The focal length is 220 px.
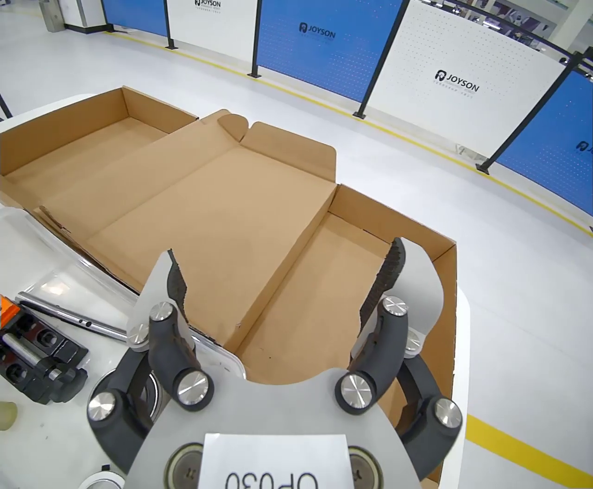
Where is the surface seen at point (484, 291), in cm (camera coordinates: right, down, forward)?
(117.4, 27.6, 123.7)

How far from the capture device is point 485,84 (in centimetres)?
170.9

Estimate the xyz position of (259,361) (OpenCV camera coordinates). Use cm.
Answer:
(-2.7, 13.5, 25.7)

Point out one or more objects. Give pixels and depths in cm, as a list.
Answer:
- black block [43,354]: 20.8 cm
- rod [70,315]: 25.0 cm

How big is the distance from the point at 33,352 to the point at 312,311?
297 millimetres

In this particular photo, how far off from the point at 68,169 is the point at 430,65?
8.682ft

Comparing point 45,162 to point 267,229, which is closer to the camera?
point 267,229

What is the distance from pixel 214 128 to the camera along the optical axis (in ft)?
1.357

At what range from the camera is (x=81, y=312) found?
25.3 cm

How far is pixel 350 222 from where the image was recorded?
41.8 cm

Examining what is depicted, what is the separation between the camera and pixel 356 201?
1.266 ft

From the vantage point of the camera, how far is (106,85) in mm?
1984

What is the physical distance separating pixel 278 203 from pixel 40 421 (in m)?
0.342

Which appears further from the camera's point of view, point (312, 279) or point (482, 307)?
point (482, 307)

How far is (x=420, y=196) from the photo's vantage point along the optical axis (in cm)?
169.8

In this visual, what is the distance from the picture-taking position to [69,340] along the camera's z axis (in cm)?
22.4

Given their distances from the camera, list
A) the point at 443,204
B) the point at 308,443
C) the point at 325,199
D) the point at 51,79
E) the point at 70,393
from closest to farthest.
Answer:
the point at 308,443 < the point at 70,393 < the point at 325,199 < the point at 443,204 < the point at 51,79

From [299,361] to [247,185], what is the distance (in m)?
0.255
